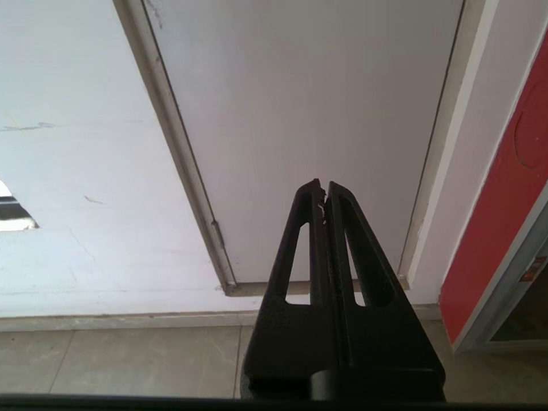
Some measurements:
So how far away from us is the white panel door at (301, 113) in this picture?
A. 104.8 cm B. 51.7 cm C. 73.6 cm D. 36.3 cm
C.

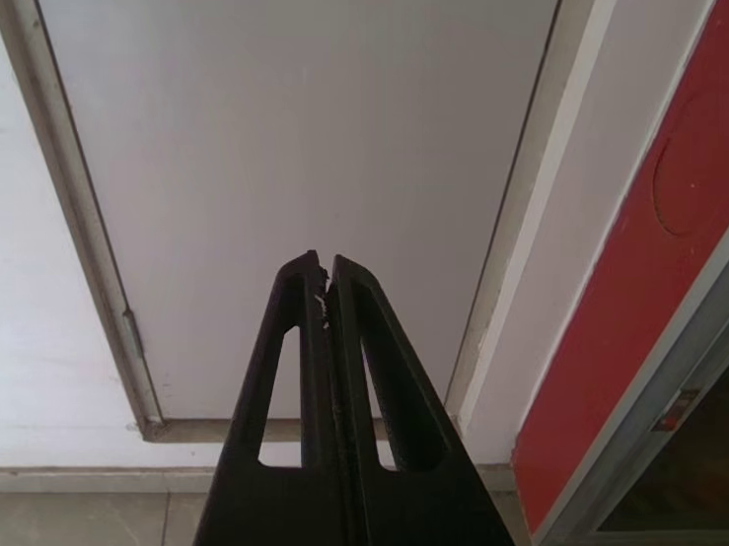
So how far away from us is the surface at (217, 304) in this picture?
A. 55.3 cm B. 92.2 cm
B.

